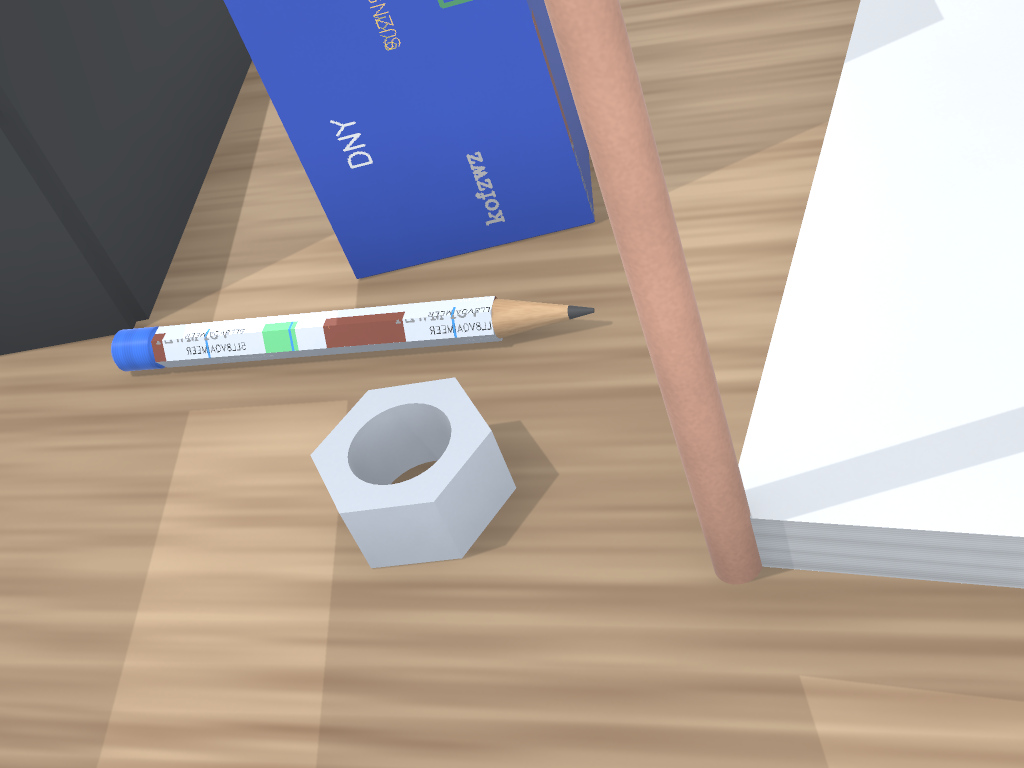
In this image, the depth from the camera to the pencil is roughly 0.299 m.
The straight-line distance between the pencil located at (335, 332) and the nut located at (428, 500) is 0.071 m.
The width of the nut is 0.032 m.
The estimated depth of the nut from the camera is 0.240 m.
